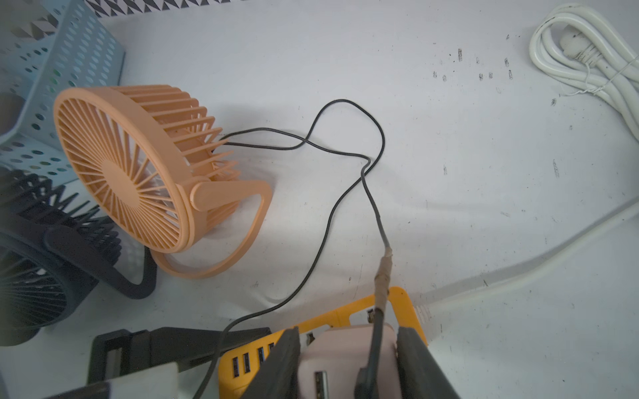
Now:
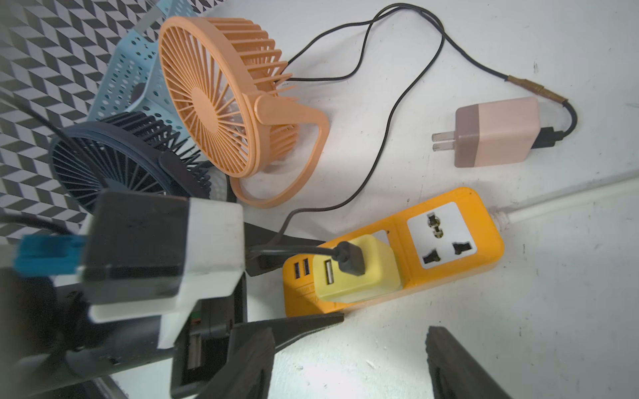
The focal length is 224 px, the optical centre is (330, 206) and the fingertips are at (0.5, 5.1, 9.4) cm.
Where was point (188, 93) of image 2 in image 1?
[96, 166]
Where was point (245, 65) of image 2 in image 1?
[172, 139]
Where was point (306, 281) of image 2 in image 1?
[246, 381]
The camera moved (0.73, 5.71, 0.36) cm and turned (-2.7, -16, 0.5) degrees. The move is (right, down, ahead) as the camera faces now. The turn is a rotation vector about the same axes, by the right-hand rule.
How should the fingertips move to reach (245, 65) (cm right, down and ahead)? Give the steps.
In image 1: (172, 139)
Lens distortion: small
Corrected for the turn = (172, 139) rotated by (2.7, 16, -0.5) degrees = (250, 138)
Parallax in y = 138 - 65 = 73 px
Pixels from centre = 138 - 206 = -68 px
Depth = (focal length * move down - pixels from centre * move ahead) / parallax = (224 * 5.71 - (-68) * 0.36) / 73 = (1279.04 - (-24.48)) / 73 = 1303.52 / 73 = 17.9 cm
Right of the camera: about -6.9 cm
Down from the camera: about -10.6 cm
From the fingertips = (right, down, depth) - fingertips = (-6.9, -10.6, 17.9) - (0.5, 5.1, 9.4) = (-7.4, -15.7, 8.5) cm
Between the fingers? no
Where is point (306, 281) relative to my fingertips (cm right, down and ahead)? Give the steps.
In image 1: (246, 381)
Lens distortion: small
Corrected for the turn = (246, 381) rotated by (2.7, 16, -0.5) degrees = (315, 355)
Parallax in y = 355 - 281 = 74 px
Pixels from centre = 355 - 206 = 149 px
Depth = (focal length * move down - pixels from centre * move ahead) / parallax = (224 * 5.71 - 149 * 0.36) / 74 = (1279.04 - 53.64) / 74 = 1225.4 / 74 = 16.6 cm
Right of the camera: about -1.8 cm
Down from the camera: about 5.2 cm
From the fingertips = (right, down, depth) - fingertips = (-1.8, 5.2, 16.6) - (0.5, 5.1, 9.4) = (-2.3, 0.1, 7.2) cm
Between the fingers? no
